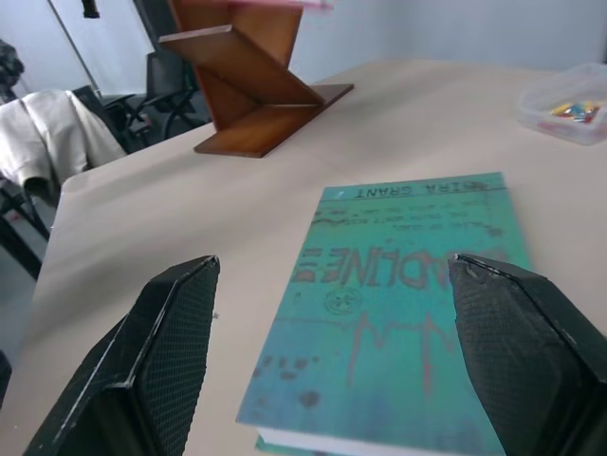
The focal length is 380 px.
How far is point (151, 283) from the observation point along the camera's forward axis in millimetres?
80

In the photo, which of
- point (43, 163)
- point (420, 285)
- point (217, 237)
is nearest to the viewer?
point (420, 285)

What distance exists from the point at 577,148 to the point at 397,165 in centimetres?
17.8

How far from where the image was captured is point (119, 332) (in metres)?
0.066

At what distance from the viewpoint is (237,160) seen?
0.594 metres

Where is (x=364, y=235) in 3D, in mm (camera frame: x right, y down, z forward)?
(53, 5, 304)

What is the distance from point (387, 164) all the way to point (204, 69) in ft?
1.314

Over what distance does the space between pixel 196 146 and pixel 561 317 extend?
0.676 m

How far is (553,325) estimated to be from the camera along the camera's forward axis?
6.4cm

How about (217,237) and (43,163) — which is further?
(43,163)

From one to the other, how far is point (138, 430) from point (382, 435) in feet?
0.489

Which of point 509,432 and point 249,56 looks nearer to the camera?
point 509,432

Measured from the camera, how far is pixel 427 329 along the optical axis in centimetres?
21.7

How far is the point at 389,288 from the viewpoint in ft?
0.821

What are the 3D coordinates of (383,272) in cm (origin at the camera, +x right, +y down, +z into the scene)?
(6.0, 3.1, 26.4)

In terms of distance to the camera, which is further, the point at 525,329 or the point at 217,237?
the point at 217,237

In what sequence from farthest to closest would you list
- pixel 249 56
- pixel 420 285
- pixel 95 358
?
pixel 249 56
pixel 420 285
pixel 95 358

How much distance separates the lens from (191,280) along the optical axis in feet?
0.273

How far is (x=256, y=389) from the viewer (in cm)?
21.3

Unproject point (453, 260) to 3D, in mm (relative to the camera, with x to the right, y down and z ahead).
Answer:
(41, 9, 99)

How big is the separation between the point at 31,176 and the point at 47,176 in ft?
0.196

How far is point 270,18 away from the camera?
1.994ft
